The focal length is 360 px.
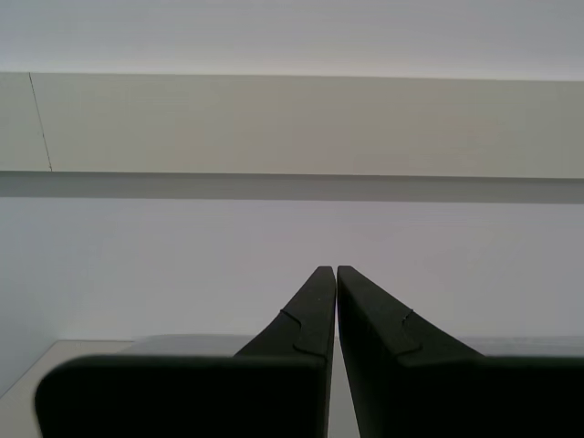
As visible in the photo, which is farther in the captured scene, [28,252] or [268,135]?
[28,252]

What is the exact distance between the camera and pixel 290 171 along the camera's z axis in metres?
0.458

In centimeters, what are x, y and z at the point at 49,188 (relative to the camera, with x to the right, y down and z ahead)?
(-36.0, -4.9, 51.3)

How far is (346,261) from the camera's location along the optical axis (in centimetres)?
55.4

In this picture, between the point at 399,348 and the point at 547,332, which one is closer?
the point at 399,348

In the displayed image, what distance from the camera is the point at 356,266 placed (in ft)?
1.828

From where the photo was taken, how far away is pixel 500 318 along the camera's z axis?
59.0 centimetres

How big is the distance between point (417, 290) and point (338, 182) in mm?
223

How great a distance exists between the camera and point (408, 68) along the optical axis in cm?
44.4

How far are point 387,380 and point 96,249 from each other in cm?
58.6

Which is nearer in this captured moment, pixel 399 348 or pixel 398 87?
pixel 399 348

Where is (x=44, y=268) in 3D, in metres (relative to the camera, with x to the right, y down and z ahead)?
(-0.401, 0.073, 0.558)

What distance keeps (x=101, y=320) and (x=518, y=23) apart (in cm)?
73.5

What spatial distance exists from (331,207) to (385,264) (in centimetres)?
12.6

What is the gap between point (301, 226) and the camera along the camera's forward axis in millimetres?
534

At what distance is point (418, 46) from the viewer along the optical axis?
0.435 m

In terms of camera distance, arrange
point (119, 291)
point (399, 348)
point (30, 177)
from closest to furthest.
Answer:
point (399, 348), point (30, 177), point (119, 291)

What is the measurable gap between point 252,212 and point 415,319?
0.466m

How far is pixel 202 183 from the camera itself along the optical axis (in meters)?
0.511

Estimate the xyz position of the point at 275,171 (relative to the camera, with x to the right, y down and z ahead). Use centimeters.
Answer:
(-3.1, -6.5, 45.8)

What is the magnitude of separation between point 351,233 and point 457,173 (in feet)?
0.548

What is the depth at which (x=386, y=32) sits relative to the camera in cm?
43.0

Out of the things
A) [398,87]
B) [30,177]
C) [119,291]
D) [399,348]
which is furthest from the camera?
[119,291]
